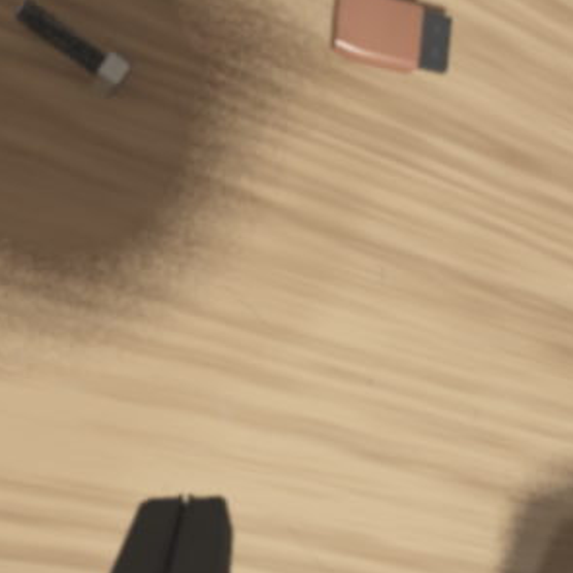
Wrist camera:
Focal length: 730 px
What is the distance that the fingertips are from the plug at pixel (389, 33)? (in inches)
Approximately 5.3 inches.
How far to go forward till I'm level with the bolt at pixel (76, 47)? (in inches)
Approximately 4.0 inches.
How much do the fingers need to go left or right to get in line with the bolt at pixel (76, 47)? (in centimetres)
Left: 3.9 centimetres.
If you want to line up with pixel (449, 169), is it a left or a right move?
Right.
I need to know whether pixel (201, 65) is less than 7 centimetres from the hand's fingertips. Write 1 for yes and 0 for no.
0
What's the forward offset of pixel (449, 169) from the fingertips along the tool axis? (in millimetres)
Approximately 123 millimetres.
